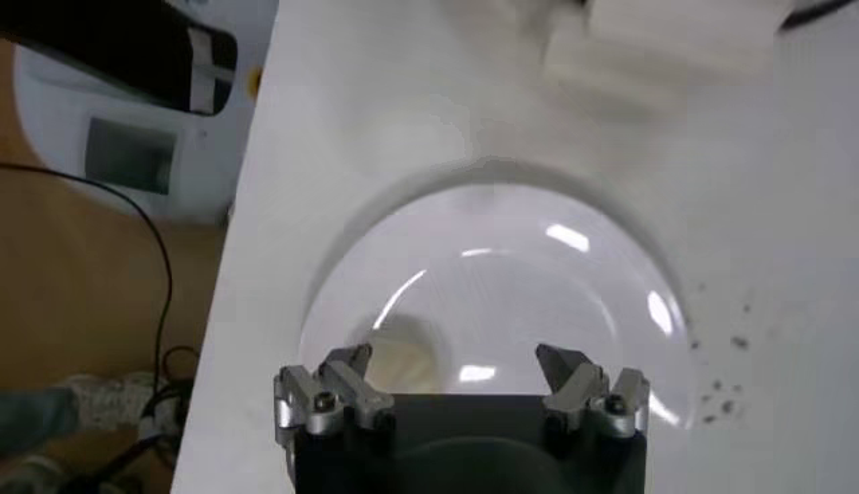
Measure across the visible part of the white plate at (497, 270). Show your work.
Physical size: about 29.6 cm
Edges: (350, 249), (693, 374)
Apparent size = sqrt((693 - 350)^2 + (374 - 249)^2) = 365 px
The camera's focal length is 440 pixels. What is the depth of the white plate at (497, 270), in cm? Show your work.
Distance = focal length * physical size / apparent size = 440 * 29.6 / 365 = 35.7 cm
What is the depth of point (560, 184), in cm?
37.4
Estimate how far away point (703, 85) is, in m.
0.380
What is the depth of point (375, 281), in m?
0.347
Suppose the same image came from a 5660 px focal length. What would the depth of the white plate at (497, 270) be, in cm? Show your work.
Distance = focal length * physical size / apparent size = 5660 * 29.6 / 365 = 459.0 cm
